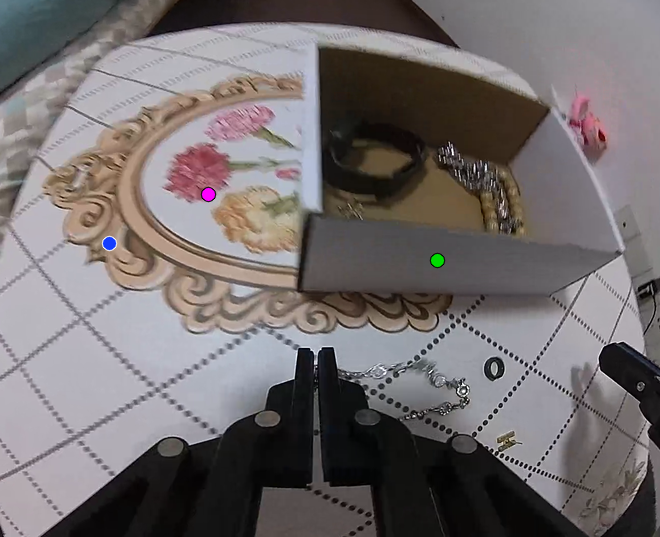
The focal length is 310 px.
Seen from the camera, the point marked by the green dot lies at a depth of 12.4 cm.
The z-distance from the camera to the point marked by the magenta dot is 17.3 cm.
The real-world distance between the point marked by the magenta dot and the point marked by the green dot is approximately 13.3 cm.
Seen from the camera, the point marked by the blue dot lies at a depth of 15.1 cm.
